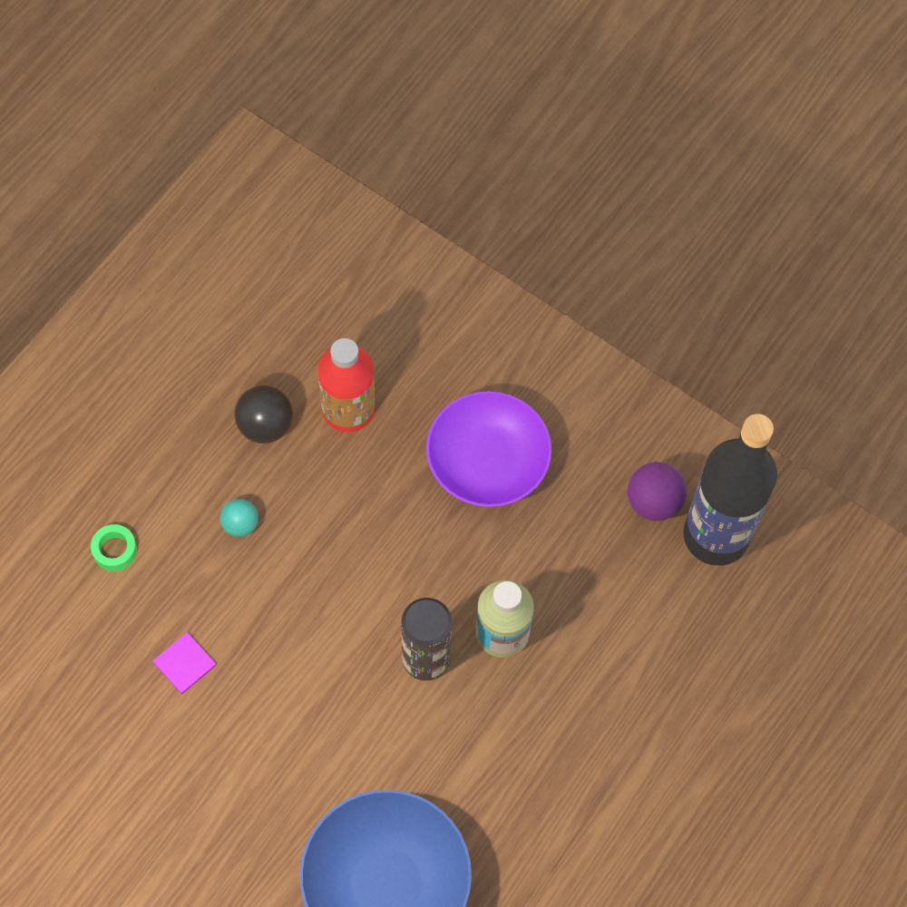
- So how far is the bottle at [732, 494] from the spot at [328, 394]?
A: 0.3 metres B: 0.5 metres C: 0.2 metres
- B
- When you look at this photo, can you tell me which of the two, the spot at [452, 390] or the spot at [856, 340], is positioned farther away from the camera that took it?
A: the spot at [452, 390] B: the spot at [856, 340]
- B
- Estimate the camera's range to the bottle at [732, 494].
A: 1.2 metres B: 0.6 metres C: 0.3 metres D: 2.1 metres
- D
